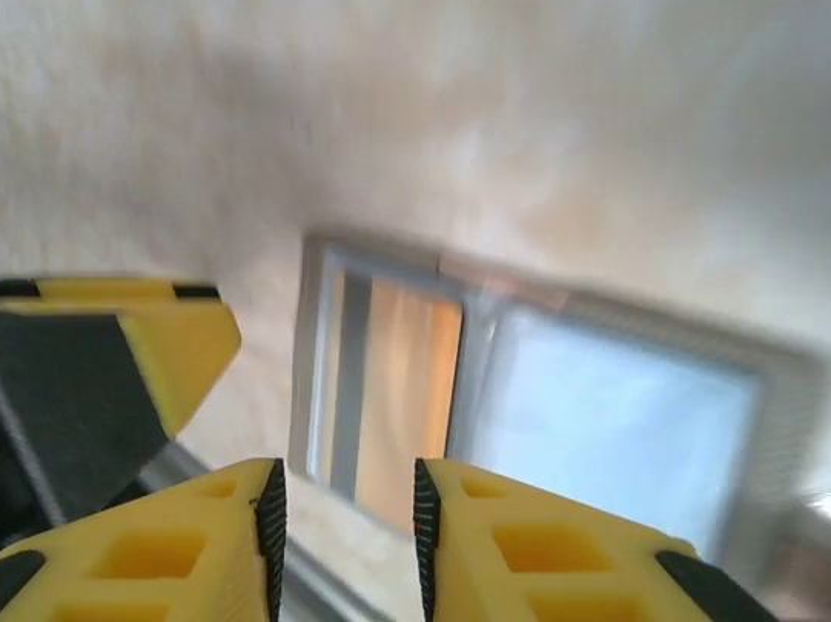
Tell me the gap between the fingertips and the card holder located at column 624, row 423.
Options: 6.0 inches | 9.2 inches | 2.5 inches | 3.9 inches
3.9 inches
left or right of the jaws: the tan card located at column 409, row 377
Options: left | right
right
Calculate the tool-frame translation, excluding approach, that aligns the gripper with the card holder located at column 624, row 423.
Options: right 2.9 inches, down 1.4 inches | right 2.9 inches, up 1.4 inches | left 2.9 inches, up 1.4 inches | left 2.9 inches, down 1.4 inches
right 2.9 inches, down 1.4 inches
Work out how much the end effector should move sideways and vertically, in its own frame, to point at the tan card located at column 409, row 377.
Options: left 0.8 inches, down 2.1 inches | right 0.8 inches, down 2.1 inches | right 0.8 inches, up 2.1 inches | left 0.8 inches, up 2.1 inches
right 0.8 inches, down 2.1 inches
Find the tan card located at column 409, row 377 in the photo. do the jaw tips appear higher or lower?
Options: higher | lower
lower
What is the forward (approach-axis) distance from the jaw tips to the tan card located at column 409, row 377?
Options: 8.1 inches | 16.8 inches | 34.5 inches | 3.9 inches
3.9 inches
